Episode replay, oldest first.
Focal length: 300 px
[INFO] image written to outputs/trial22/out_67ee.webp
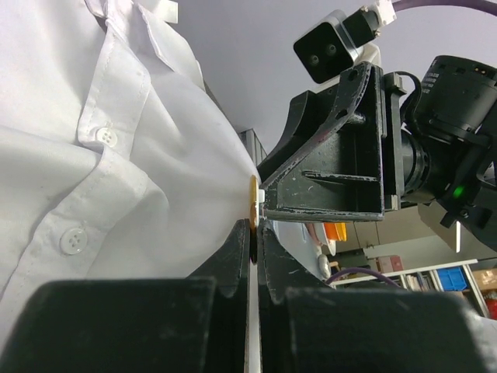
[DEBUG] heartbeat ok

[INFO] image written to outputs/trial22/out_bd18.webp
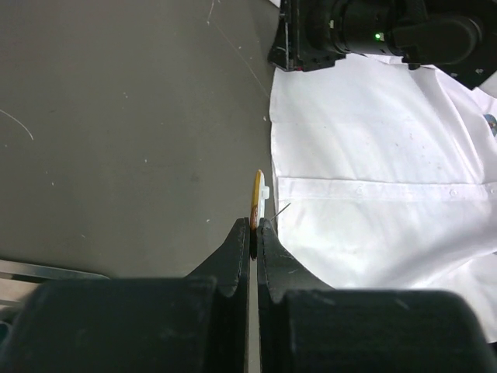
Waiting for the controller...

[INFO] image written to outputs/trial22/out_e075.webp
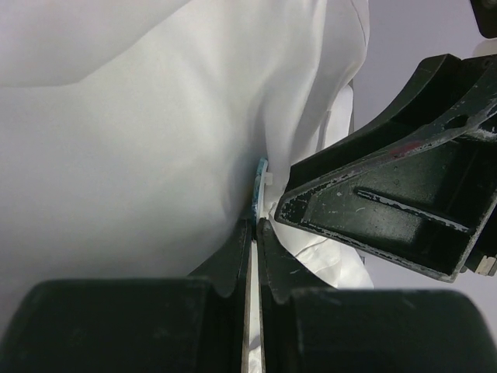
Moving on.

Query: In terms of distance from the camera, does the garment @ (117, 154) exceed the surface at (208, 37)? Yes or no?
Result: no
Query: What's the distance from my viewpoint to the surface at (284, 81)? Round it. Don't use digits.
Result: sixteen centimetres
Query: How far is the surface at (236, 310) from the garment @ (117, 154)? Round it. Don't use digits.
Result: five centimetres
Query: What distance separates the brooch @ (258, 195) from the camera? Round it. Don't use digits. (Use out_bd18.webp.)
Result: fifteen centimetres
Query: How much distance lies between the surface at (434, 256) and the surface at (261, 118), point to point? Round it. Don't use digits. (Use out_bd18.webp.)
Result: thirty-three centimetres
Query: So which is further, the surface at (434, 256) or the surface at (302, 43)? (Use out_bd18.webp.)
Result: the surface at (434, 256)
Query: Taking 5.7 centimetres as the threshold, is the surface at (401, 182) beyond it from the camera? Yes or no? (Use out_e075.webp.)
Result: yes
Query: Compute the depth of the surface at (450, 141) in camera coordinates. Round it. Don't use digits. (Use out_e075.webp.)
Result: thirteen centimetres
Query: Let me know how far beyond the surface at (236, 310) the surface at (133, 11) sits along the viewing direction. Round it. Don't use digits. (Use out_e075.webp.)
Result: three centimetres
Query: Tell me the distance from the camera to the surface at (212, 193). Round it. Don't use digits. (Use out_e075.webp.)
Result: eleven centimetres
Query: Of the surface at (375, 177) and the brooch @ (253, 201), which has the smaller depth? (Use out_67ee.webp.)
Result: the brooch @ (253, 201)
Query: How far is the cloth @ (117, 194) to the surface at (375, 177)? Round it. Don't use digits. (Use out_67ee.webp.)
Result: fourteen centimetres
